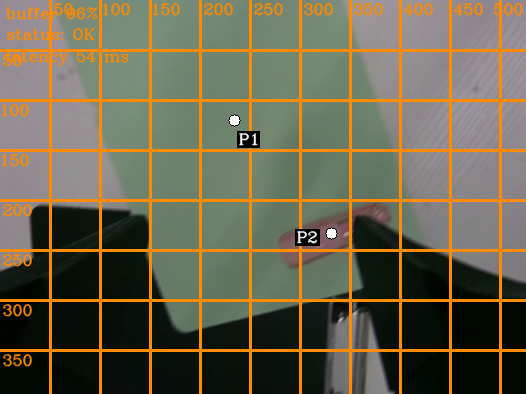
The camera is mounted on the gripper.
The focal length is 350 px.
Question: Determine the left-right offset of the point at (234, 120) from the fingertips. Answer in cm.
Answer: Just about 1.7 cm left.

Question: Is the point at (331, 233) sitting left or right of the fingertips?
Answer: I'd say right.

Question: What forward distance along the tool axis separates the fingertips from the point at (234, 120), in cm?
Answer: 13.2 cm more.

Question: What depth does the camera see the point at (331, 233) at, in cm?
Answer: 25.5 cm, roughly.

